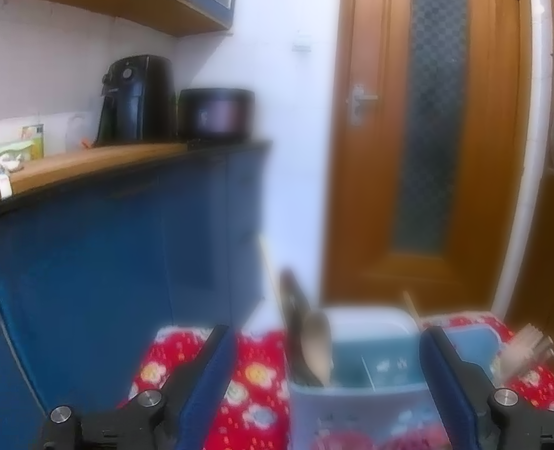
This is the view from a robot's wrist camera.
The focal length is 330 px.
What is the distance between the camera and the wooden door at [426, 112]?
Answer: around 124.1 centimetres
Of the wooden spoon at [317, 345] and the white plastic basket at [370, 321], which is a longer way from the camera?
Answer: the white plastic basket
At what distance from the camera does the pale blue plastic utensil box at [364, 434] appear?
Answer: around 21.2 centimetres
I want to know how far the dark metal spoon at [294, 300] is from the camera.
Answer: around 24.6 centimetres
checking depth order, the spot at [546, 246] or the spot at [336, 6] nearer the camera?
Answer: the spot at [546, 246]
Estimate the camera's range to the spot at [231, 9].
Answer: around 130.9 centimetres
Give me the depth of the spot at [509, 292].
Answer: around 126.6 centimetres
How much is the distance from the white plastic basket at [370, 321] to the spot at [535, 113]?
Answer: around 136.2 centimetres
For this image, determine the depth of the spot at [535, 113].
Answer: around 107.5 centimetres
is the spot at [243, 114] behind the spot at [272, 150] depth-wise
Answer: no
